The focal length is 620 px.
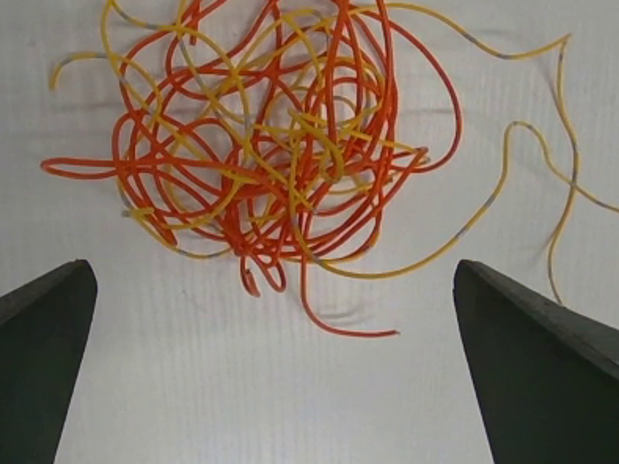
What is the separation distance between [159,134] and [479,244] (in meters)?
0.143

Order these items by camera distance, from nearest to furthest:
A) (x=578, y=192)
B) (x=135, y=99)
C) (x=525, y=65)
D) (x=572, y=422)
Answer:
(x=572, y=422) < (x=135, y=99) < (x=525, y=65) < (x=578, y=192)

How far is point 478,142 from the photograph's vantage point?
0.848ft

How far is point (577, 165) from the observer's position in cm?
27.7

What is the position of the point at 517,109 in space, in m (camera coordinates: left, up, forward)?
(-0.085, 0.051, 0.260)

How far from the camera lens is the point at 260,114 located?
0.736 ft

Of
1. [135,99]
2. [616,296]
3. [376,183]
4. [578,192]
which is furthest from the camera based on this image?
[616,296]

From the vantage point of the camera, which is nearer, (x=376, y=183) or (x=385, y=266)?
(x=376, y=183)

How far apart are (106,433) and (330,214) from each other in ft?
0.397

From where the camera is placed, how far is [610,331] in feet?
0.334

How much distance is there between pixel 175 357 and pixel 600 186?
7.88 inches

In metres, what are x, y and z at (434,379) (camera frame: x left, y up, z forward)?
(-0.054, -0.065, 0.283)

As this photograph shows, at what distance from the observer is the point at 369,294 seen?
0.854ft

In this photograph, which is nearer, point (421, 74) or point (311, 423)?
point (421, 74)

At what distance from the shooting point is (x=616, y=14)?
265 millimetres

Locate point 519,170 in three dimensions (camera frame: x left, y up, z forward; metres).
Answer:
(-0.087, 0.026, 0.268)

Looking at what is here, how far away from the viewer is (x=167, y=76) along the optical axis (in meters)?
0.205

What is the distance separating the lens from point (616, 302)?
1.001 ft

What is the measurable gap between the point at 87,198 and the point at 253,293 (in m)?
0.072

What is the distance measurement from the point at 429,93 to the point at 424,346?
108mm

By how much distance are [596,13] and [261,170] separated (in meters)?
0.159

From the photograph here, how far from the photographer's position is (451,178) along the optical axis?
0.259 metres

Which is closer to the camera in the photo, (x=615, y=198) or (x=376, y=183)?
(x=376, y=183)
